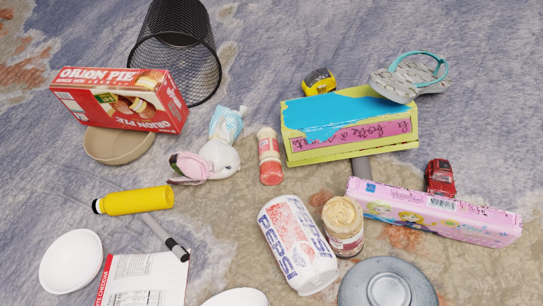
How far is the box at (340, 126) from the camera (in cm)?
67.4
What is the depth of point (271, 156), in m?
0.683
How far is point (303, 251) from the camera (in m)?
0.542
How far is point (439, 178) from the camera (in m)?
0.586
